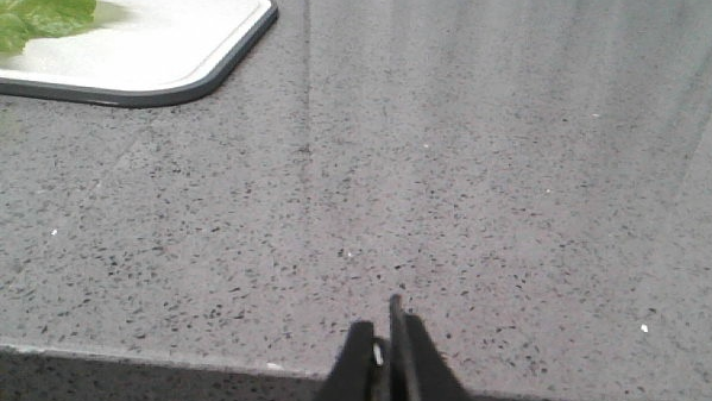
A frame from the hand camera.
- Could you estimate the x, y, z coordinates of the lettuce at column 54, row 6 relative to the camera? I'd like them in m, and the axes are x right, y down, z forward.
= -0.219, -0.134, 0.401
